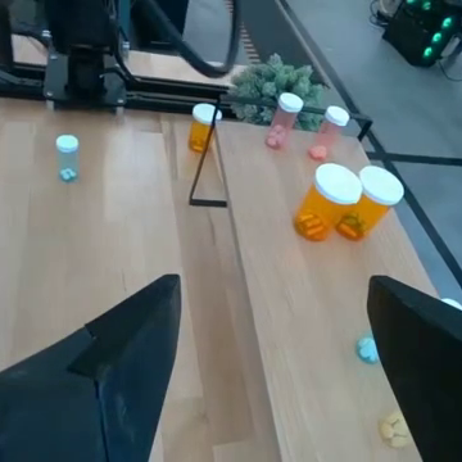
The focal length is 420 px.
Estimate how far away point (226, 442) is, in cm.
40.5
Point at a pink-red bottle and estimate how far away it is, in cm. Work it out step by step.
Pixel: (291, 103)
Edge pixels: (275, 147), (293, 94)
Size in pixels = √((293 - 275)² + (147 - 94)²) = 56 px
Actual size ≈ 6.4 cm
Distance from the camera = focal length × actual size / size in pixels = 420 × 6.4 / 56 = 48.0 cm
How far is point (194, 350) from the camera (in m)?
0.46
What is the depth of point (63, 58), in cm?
69.2
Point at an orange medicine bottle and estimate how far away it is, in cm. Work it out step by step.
Pixel: (334, 193)
Edge pixels: (311, 240), (345, 168)
Size in pixels = √((345 - 311)² + (240 - 168)²) = 80 px
Actual size ≈ 7.6 cm
Distance from the camera = focal length × actual size / size in pixels = 420 × 7.6 / 80 = 39.9 cm
